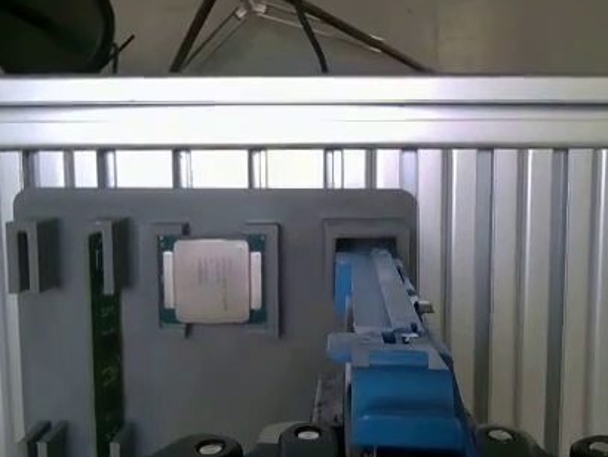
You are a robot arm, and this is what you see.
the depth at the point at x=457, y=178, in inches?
12.0 in
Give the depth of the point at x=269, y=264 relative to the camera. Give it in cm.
29.5 cm
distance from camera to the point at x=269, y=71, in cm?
107.2 cm
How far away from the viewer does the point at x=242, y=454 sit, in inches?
4.3 in
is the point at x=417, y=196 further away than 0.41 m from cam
No
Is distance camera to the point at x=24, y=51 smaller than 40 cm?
No
